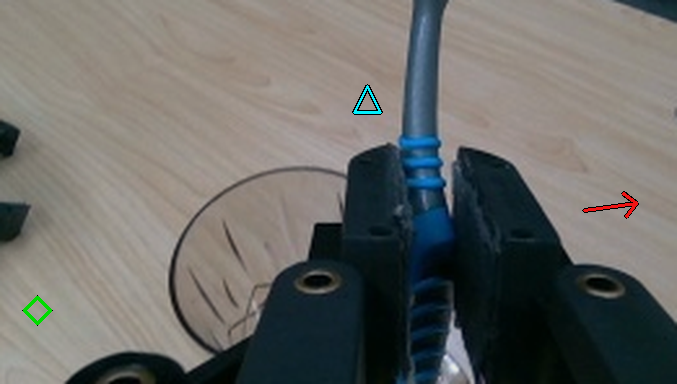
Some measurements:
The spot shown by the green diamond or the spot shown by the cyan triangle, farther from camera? spot shown by the cyan triangle
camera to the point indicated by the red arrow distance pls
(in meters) 0.304
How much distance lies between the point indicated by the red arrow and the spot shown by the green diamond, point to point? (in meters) 0.328
